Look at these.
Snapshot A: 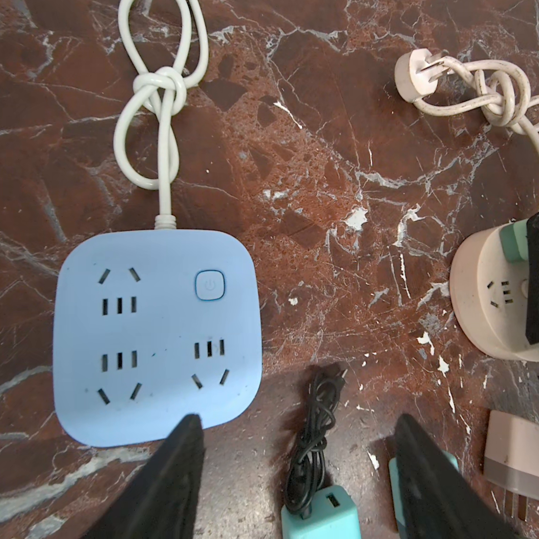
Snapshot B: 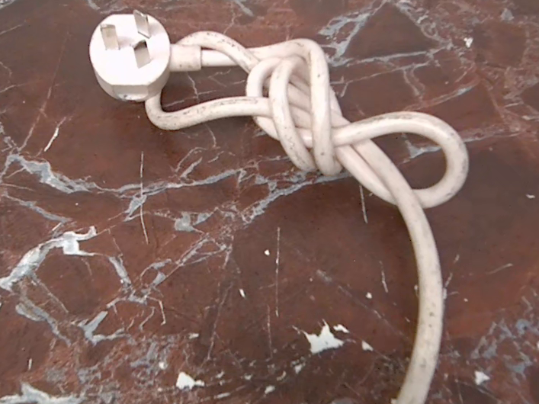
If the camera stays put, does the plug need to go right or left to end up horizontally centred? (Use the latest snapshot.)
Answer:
right
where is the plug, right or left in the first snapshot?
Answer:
right
